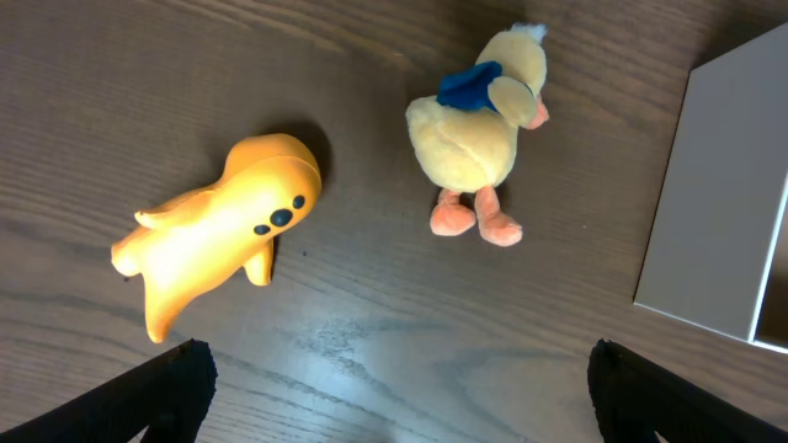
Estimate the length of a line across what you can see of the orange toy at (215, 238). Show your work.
Physical size ≈ 12.8 cm
Opposite edges: (145, 287), (318, 168)
Size in pixels = √((318 − 145)² + (287 − 168)²) = 210 px
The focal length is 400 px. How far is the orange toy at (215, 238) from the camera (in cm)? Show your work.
Distance = focal length × physical size ÷ size in pixels = 400 × 12.8 ÷ 210 = 24.4 cm
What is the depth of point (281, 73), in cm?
30.1
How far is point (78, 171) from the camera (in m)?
0.300
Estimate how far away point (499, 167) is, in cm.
25.0
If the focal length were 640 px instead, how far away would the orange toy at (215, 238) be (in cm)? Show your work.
Distance = focal length × physical size ÷ size in pixels = 640 × 12.8 ÷ 210 = 39.0 cm
